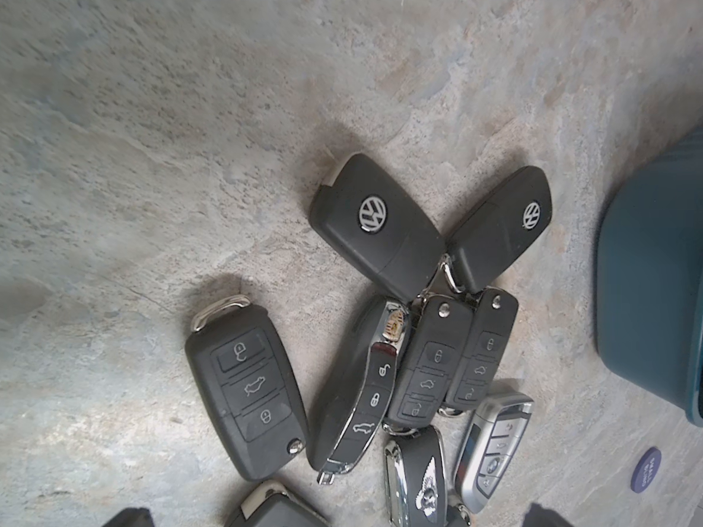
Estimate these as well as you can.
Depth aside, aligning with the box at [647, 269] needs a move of 174 millimetres right and 0 millimetres up.
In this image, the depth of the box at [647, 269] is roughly 224 millimetres.
